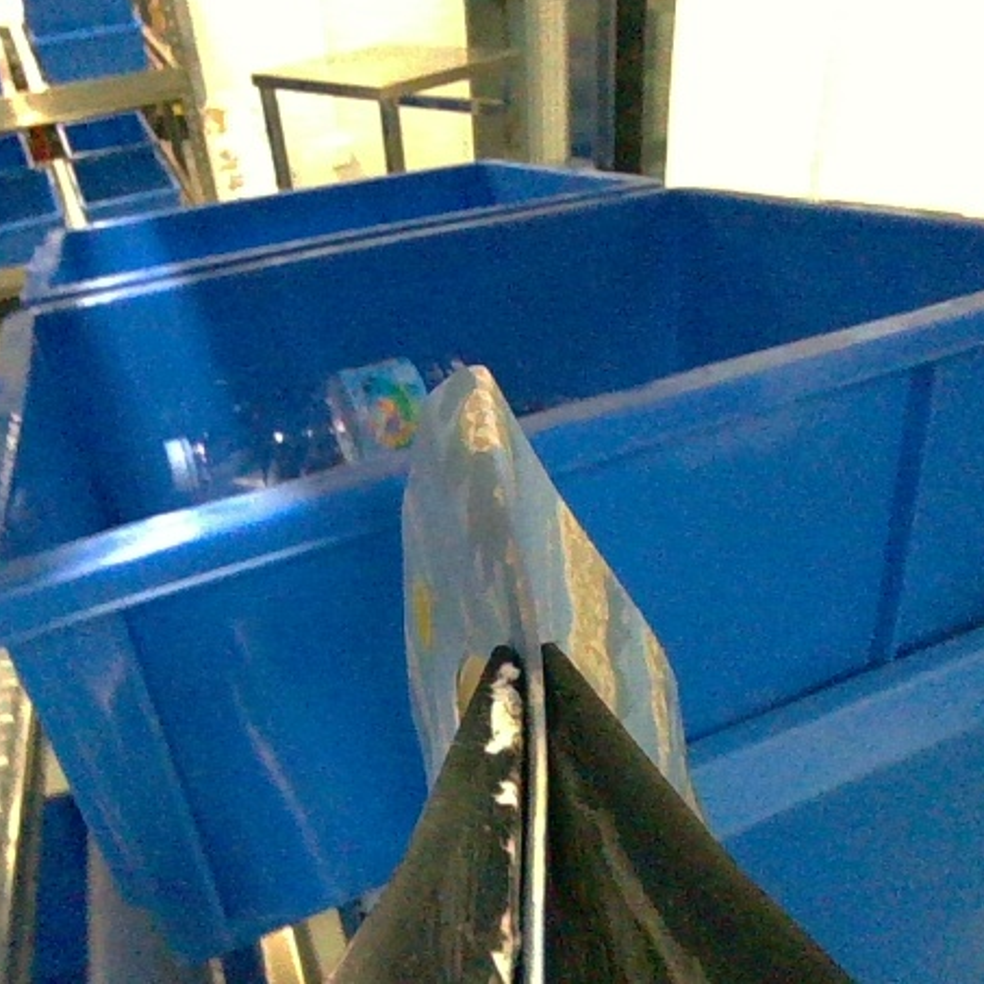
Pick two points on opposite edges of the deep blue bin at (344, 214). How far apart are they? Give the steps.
Real size ≈ 47.8 cm
Endpoints: (33, 268), (598, 171)
Apparent size = √((598 − 33)² + (268 − 171)²) = 573 px
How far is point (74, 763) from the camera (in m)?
0.250
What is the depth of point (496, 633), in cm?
10.6
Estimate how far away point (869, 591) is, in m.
0.362
